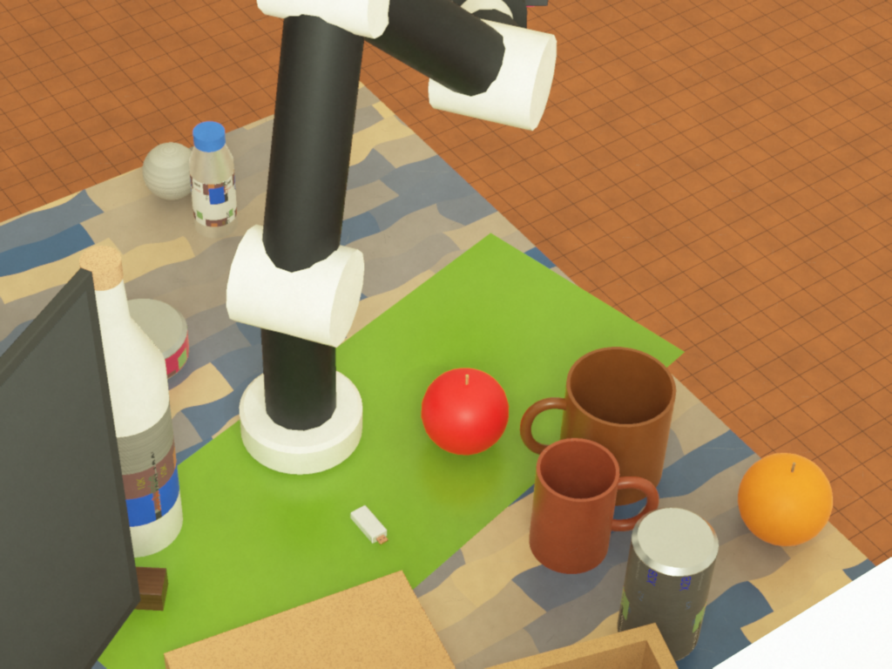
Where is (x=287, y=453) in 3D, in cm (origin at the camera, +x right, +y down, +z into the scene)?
(-13.6, 10.1, 154.6)

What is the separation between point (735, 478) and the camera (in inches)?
62.28

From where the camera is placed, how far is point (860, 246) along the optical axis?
9.890ft

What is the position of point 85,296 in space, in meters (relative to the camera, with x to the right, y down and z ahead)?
(-0.216, -0.023, 1.087)

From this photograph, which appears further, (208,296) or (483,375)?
(208,296)

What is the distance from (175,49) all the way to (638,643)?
220.6 centimetres

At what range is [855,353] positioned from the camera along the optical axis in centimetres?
284.0

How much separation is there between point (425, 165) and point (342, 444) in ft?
1.354

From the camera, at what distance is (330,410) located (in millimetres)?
1562

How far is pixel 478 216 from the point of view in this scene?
181.3cm

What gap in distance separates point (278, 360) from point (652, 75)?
1.961 meters

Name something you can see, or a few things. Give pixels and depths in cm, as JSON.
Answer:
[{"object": "can", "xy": [669, 577], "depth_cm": 136.0}, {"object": "bottle", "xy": [212, 182], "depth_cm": 172.8}]

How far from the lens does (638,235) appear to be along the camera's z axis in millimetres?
3017

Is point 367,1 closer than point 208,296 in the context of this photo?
Yes

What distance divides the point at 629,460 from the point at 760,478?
0.356 ft

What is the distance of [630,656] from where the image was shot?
4.519 feet

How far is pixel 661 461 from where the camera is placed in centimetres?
155.0

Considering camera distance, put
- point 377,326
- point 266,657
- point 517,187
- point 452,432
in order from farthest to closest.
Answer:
1. point 517,187
2. point 377,326
3. point 452,432
4. point 266,657
